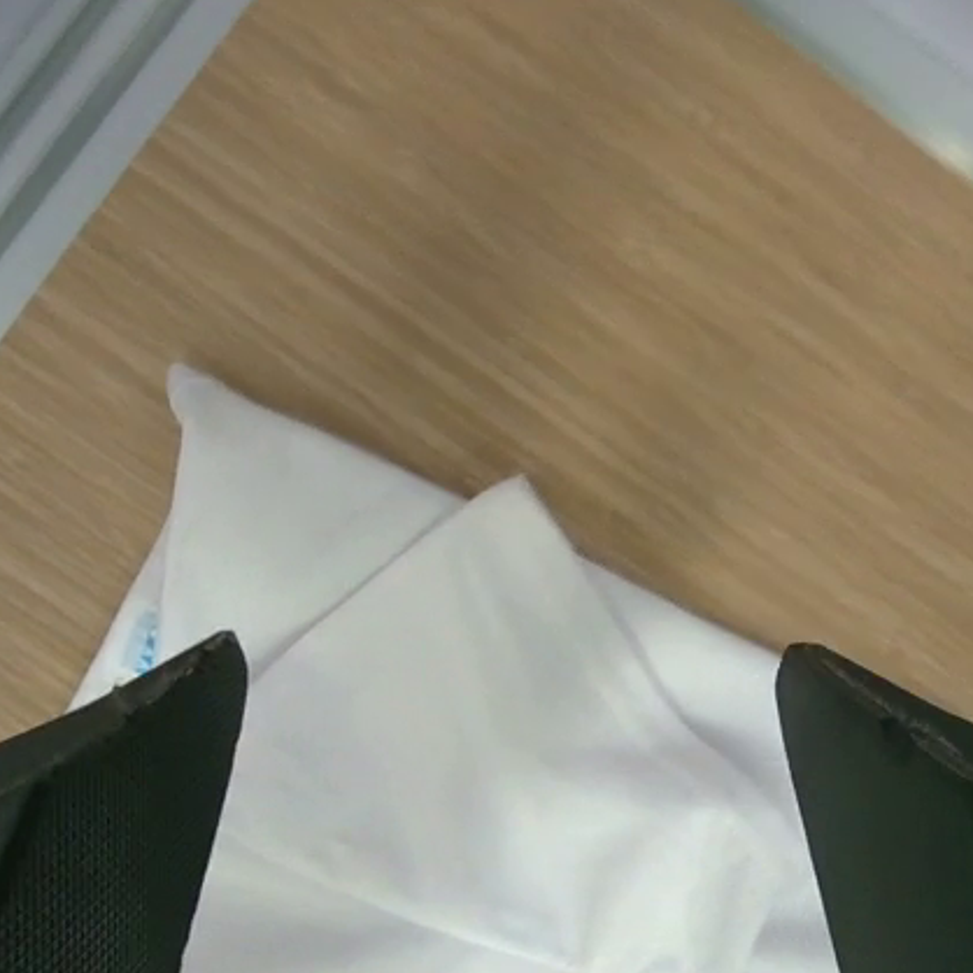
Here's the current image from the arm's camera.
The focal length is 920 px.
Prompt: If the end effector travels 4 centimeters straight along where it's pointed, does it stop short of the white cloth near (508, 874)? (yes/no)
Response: no

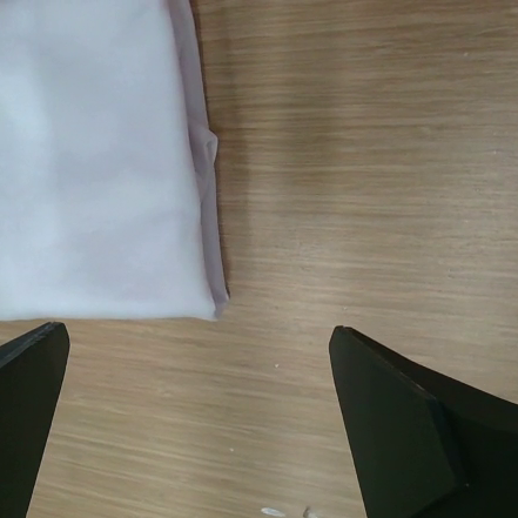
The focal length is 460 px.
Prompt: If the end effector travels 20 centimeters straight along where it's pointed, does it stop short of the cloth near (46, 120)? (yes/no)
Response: no

